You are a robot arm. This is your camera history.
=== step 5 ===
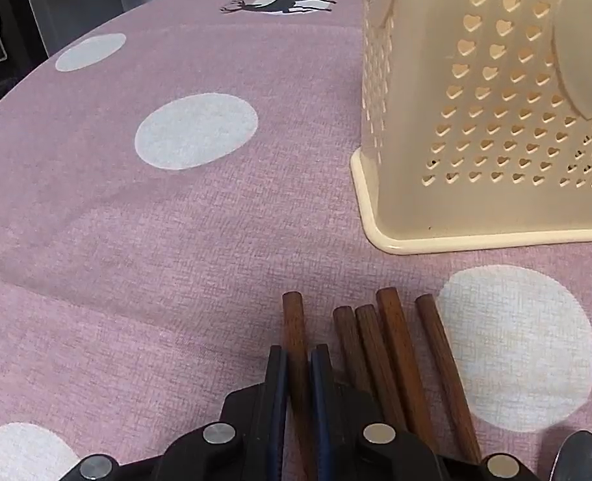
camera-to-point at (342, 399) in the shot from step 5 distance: 8.7 cm.
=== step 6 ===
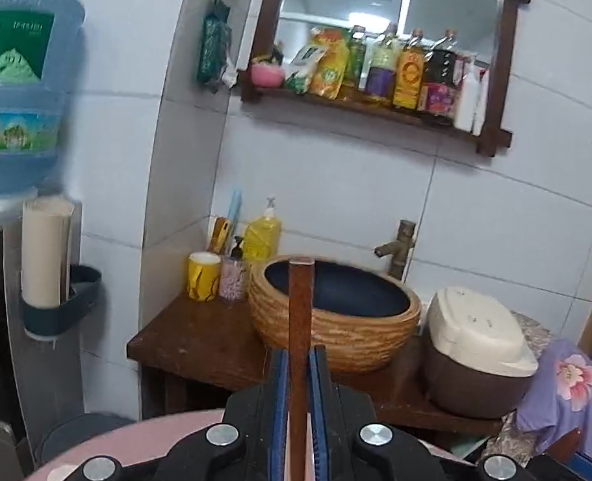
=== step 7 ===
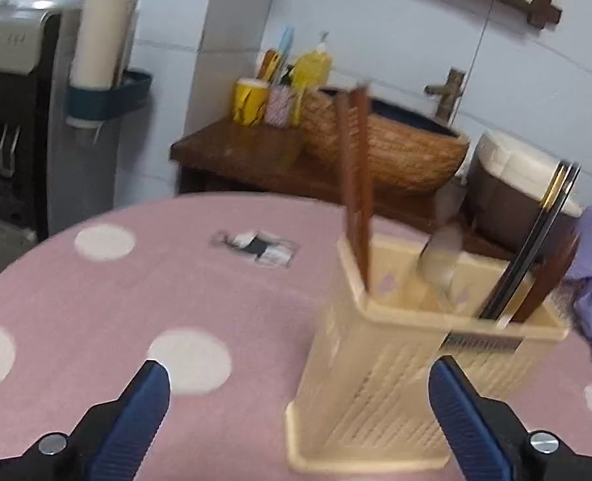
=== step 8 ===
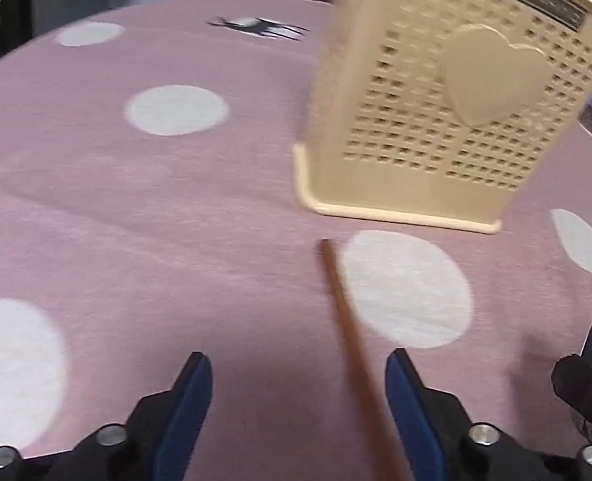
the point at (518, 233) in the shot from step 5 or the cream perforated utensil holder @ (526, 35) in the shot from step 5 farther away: The point at (518, 233) in the shot from step 5.
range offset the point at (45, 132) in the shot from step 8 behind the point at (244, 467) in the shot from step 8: 9.4 cm.
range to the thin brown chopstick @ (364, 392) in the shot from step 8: 14.6 cm.
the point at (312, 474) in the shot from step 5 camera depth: 10.3 cm.
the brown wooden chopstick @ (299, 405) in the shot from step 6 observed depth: 12.2 cm.
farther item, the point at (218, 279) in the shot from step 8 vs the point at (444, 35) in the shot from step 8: The point at (218, 279) in the shot from step 8.
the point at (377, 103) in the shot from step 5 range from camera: 12.5 cm.
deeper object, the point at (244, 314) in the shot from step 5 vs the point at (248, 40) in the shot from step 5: The point at (248, 40) in the shot from step 5.
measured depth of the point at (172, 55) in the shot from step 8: 30.8 cm.
